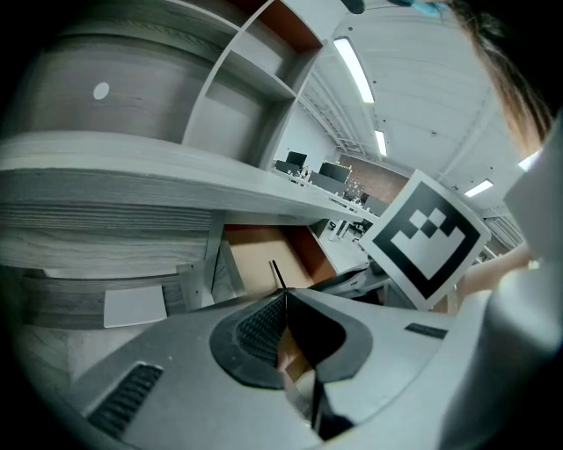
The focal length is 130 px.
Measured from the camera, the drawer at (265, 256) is 0.22 m away.
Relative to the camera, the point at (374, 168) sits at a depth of 4.01 m.
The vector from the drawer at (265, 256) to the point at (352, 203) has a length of 2.25 m.
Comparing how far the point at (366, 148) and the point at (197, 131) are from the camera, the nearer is the point at (197, 131).
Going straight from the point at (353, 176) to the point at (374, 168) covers 0.83 m.
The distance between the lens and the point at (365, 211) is 1.88 m.
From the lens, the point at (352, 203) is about 2.08 m away.
